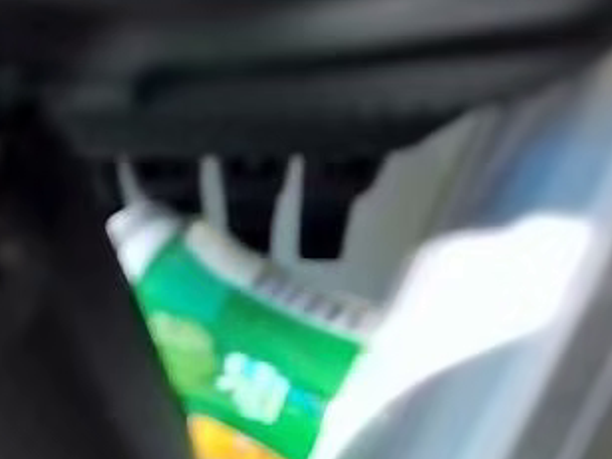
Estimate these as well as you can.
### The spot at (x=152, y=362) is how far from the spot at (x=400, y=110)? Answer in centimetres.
Around 3.7 cm

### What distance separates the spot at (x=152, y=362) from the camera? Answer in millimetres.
Around 63 mm

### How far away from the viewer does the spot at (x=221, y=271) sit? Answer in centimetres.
Around 14.9 cm

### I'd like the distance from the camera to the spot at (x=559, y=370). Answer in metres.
Around 0.059 m

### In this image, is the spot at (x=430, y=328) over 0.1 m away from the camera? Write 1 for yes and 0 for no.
0

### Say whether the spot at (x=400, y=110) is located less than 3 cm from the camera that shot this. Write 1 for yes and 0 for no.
0

